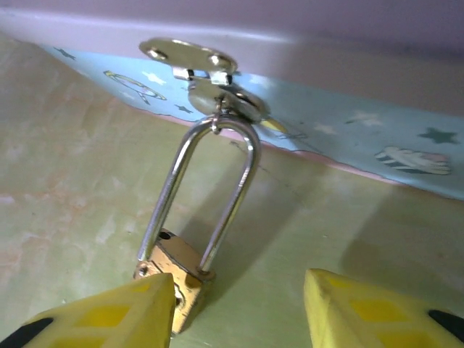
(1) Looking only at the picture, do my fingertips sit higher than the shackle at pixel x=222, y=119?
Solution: no
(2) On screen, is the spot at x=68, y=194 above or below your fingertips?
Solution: above
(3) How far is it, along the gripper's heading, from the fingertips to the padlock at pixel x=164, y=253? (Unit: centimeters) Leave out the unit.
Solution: 1.3
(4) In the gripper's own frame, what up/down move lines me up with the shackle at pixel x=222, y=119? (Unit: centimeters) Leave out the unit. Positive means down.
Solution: -5.3
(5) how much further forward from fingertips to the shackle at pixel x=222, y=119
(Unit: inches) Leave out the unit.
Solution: 0.3
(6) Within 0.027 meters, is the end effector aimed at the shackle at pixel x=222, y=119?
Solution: no
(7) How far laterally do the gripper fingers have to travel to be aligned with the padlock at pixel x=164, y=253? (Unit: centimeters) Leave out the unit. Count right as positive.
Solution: -2.7
